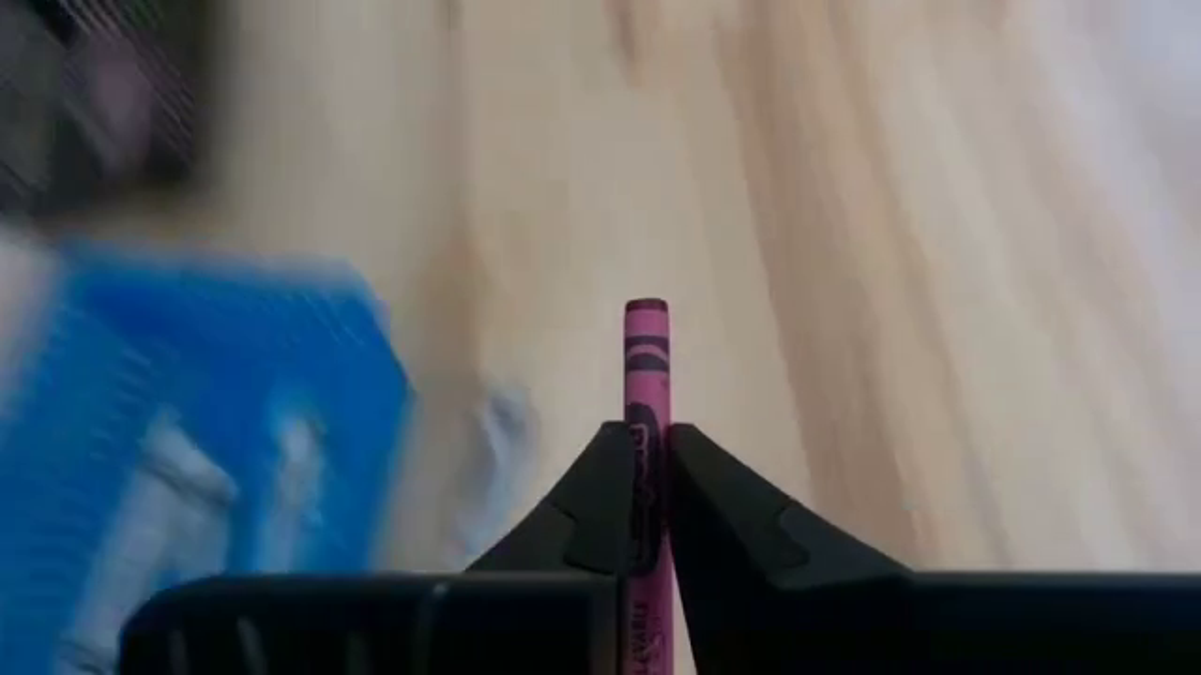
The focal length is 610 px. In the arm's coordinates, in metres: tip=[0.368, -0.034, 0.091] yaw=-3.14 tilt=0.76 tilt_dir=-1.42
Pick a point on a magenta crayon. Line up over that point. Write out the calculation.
Magenta crayon: at (644, 375)
Going straight down, the gripper lands at: (669, 513)
Error right in the image ≈ -0.001 m
Error up in the image ≈ 0.009 m
Image right, in the arm's axes = (cos(yaw), sin(yaw)) = (cos(-3.14), sin(-3.14)) = (-1.000, -0.002)
Image up, in the arm's axes = (-sin(yaw), cos(yaw)) = (0.002, -1.000)
Move = error right × image right + error up × image up = -0.001 × (-1.000, -0.002) + 0.009 × (0.002, -1.000) = (0.001, -0.009) m
Goal = tip + move = (0.368, -0.034) + (0.001, -0.009) = (0.369, -0.043) m
Distance to move = √(0.001² + (-0.009)²) = 0.009 m
Lined up already (within 0.02 m)? 0.009 < 0.02, so yes
